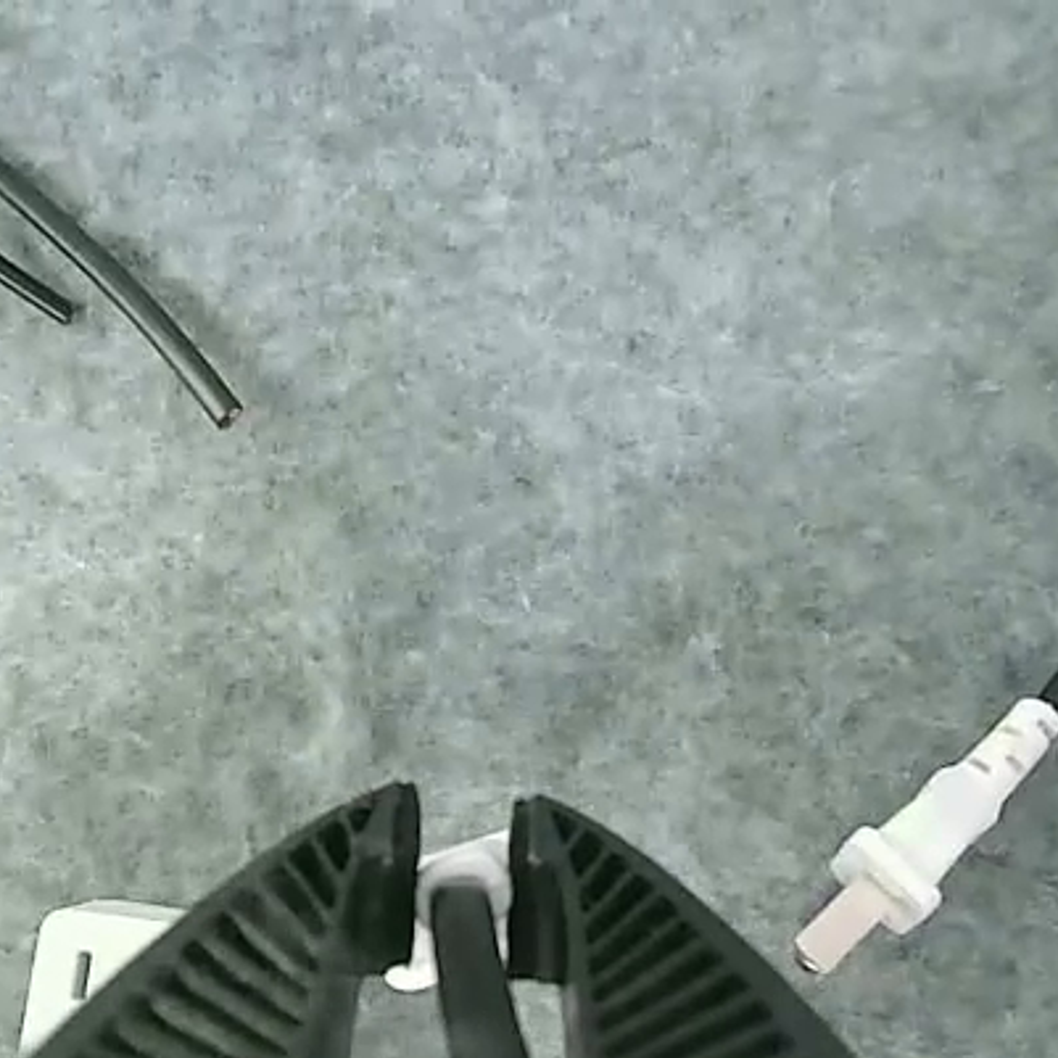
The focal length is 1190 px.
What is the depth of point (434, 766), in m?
0.20
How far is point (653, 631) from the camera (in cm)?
19.4
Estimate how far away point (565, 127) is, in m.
0.21
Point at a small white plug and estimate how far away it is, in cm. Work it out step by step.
Pixel: (893, 864)
Opposite edges: (801, 964), (1055, 711)
Apparent span = sqrt((1055 - 801)**2 + (964 - 711)**2) = 359 px
Actual span ~ 5.4 cm
Distance = focal length * actual span / apparent span = 1190 * 5.4 / 359 = 17.9 cm
